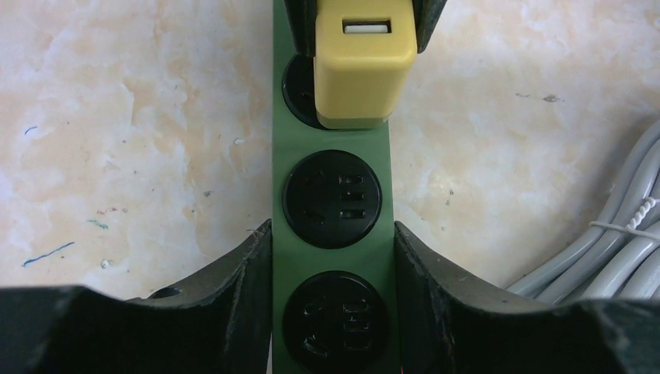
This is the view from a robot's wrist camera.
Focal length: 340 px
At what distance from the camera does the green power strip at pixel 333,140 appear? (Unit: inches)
5.1 inches
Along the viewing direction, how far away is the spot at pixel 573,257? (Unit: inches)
5.6 inches
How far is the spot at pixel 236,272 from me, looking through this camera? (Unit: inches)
3.5 inches
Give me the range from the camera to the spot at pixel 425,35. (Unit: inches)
3.8 inches
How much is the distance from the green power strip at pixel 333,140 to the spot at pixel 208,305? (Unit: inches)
3.1 inches
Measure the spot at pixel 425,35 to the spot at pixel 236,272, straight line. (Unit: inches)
3.3 inches
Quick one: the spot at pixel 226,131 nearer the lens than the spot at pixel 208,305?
No
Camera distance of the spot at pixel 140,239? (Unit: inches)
6.3 inches
